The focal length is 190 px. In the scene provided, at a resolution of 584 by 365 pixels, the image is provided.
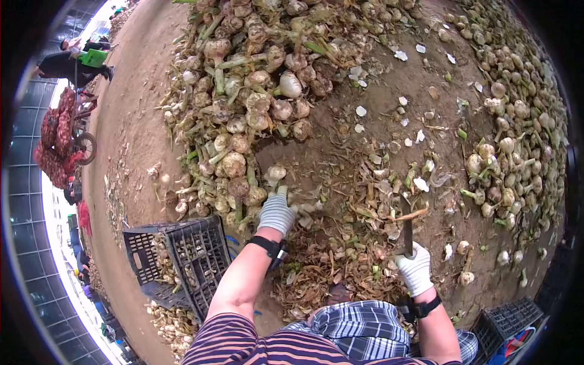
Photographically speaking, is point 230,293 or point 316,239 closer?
point 230,293

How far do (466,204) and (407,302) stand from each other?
343mm

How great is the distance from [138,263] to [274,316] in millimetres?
615

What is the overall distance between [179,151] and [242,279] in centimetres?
60.8

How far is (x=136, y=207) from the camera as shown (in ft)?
2.652

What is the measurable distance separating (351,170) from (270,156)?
22.7 centimetres

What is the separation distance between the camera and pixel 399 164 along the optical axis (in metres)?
0.431

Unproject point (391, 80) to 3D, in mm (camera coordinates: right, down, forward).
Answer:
(274, -299, 411)

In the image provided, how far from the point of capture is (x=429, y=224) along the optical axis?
0.410 meters

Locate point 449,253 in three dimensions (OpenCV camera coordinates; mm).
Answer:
(449, 188, 378)

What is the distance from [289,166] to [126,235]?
715mm

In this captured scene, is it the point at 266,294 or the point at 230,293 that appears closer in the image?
the point at 230,293

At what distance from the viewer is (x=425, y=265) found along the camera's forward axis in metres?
0.293

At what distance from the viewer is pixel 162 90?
0.703 meters

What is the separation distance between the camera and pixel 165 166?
27.54 inches

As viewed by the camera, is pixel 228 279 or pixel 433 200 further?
pixel 433 200

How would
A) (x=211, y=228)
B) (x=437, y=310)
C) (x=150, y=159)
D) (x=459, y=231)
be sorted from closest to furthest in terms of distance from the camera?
(x=437, y=310)
(x=459, y=231)
(x=211, y=228)
(x=150, y=159)

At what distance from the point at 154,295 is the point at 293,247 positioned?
2.024 feet

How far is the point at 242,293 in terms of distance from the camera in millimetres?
284

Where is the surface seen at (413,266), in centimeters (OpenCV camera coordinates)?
(23.5, 15.5, 29.0)

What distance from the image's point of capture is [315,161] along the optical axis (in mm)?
490

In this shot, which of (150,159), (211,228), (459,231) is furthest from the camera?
(150,159)

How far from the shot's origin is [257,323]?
23.79 inches
